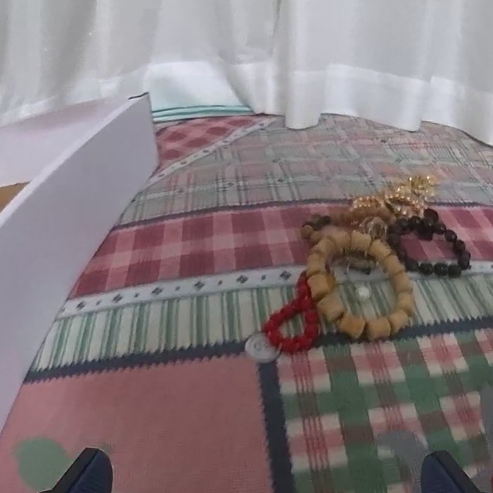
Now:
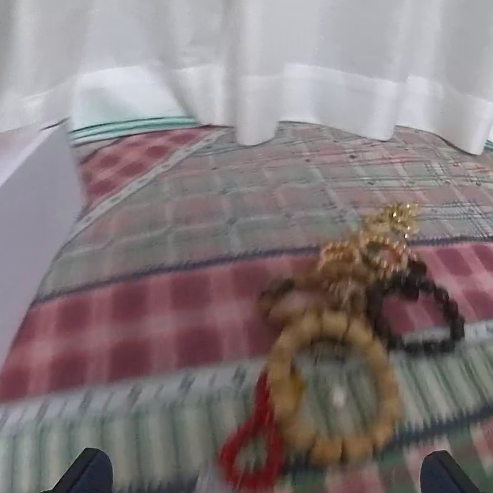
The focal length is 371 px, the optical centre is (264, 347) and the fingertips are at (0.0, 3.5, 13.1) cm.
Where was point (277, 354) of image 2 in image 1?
[314, 255]
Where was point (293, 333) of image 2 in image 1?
[328, 242]
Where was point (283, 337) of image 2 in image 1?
[319, 244]
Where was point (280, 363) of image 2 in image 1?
[317, 261]
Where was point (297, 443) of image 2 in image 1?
[328, 315]
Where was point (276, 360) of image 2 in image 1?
[314, 259]
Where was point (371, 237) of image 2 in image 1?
[394, 194]
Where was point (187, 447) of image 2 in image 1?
[240, 319]
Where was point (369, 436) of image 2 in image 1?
[387, 319]
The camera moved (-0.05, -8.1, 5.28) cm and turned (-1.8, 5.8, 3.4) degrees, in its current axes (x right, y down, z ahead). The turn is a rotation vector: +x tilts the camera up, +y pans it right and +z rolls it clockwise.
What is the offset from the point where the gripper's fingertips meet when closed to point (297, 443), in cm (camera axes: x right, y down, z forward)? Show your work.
Match in image 1: (328, 315)
Lens distortion: small
Without the rotation = (328, 315) rotated by (1.8, -5.8, -3.4) degrees = (288, 301)
Parallax in y = 301 - 443 = -142 px
Pixels from centre = 301 - 347 = -46 px
Depth = (focal length × move down - pixels from centre × move ahead) / parallax = (371 × (-8.1) - (-46) × 5.28) / (-142) = (-3005.1 - (-242.88)) / (-142) = -2762.22 / (-142) = 19.5 cm
Right of the camera ≈ 1.8 cm
Down from the camera ≈ 5.2 cm
Offset = (right, down, depth) - fingertips = (1.8, 5.2, 19.5) - (0.0, 3.5, 13.1) = (1.8, 1.7, 6.4) cm
If I closed now, would that point be between the fingertips? no
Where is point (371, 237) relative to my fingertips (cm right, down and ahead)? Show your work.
Match in image 1: (394, 194)
Lens distortion: too large to triangulate
Estimated depth ≈ 29.2 cm
Right of the camera ≈ 9.0 cm
Down from the camera ≈ -9.2 cm
Offset = (right, down, depth) - fingertips = (9.0, -9.2, 29.2) - (0.0, 3.5, 13.1) = (9.0, -12.7, 16.1) cm
If I closed now, would that point be between the fingertips? no
